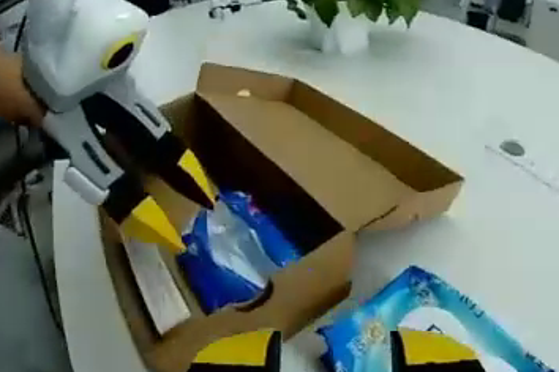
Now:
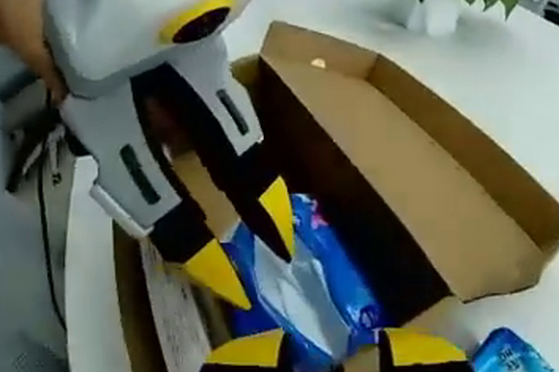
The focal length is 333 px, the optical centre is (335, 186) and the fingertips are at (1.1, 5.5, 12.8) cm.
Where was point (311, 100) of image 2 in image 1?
[239, 121]
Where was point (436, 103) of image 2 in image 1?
[341, 110]
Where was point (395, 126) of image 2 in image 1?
[308, 134]
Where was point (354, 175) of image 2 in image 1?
[277, 171]
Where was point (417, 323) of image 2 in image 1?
[323, 252]
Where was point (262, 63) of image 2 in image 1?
[198, 98]
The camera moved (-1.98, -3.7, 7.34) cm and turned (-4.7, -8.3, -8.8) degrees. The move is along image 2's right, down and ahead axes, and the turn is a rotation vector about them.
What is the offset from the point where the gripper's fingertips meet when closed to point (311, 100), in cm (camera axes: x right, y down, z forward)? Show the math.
In image 1: (239, 121)
Lens distortion: too large to triangulate
Depth ~ 26.4 cm
Right of the camera ~ -1.9 cm
Down from the camera ~ -7.1 cm
Offset = (right, down, depth) - fingertips = (-1.9, -7.1, 26.4) - (1.1, 5.5, 12.8) = (-3.0, -12.6, 13.6) cm
If I closed now, would that point be between the fingertips? no
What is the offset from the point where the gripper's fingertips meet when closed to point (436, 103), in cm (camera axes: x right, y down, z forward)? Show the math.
In image 1: (341, 110)
Lens distortion: too large to triangulate
Depth ~ 32.3 cm
Right of the camera ~ 10.4 cm
Down from the camera ~ -8.6 cm
Offset = (right, down, depth) - fingertips = (10.4, -8.6, 32.3) - (1.1, 5.5, 12.8) = (9.3, -14.1, 19.5) cm
If I closed now, would that point be between the fingertips? no
